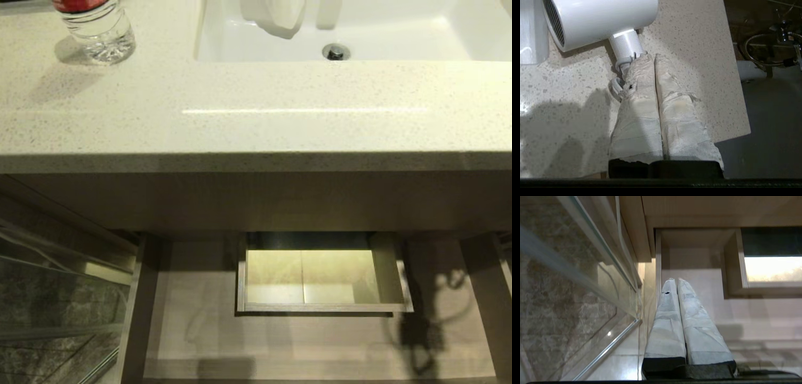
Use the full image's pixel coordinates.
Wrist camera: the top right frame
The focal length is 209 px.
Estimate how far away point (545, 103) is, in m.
0.229
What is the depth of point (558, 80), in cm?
24.0
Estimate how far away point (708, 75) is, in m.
0.344
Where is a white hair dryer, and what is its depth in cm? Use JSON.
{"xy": [598, 5], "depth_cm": 20.7}
